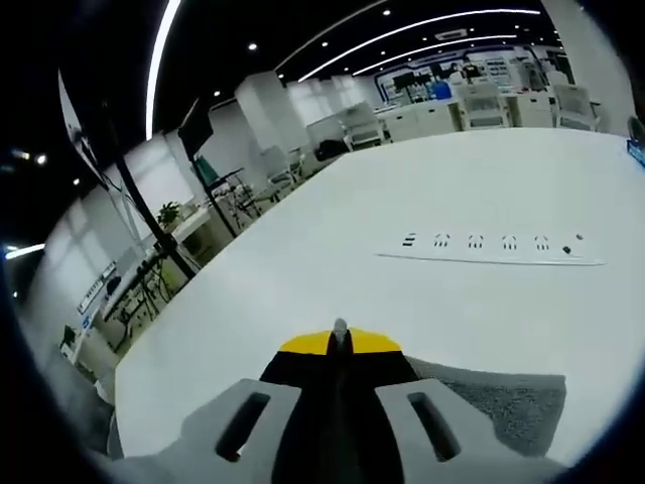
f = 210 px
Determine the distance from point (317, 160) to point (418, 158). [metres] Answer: 2.12
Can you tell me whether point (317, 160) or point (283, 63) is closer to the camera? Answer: point (317, 160)
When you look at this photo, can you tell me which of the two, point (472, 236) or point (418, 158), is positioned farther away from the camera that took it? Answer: point (418, 158)
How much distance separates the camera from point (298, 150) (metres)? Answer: 3.46
